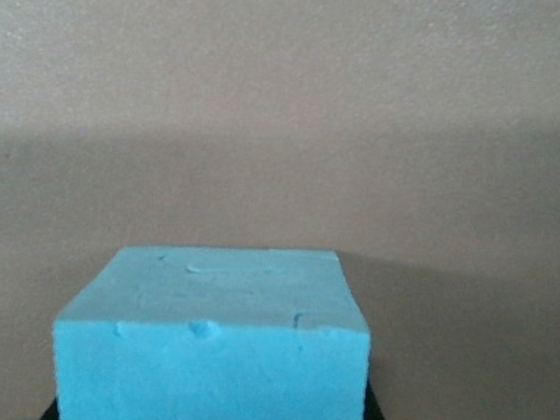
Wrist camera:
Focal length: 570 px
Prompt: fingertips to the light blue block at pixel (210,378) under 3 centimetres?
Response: nope

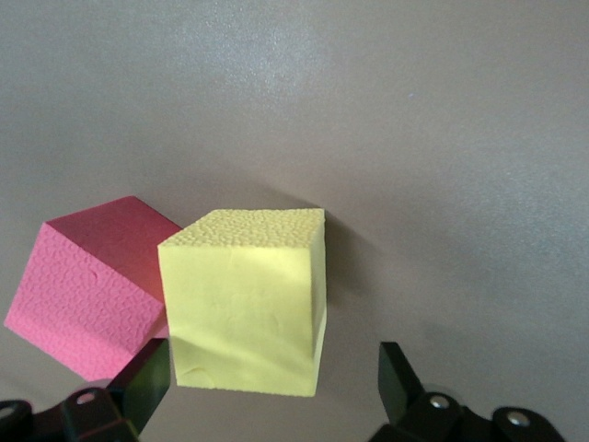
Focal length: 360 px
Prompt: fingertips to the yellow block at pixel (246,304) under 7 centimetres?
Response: yep

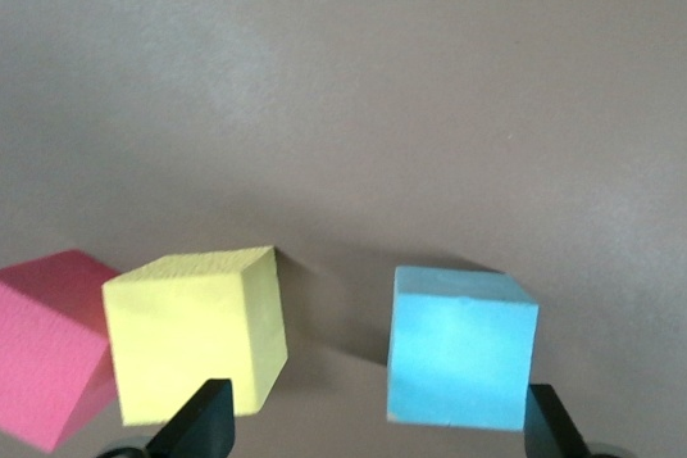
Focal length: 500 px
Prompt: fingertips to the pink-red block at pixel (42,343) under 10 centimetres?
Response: nope

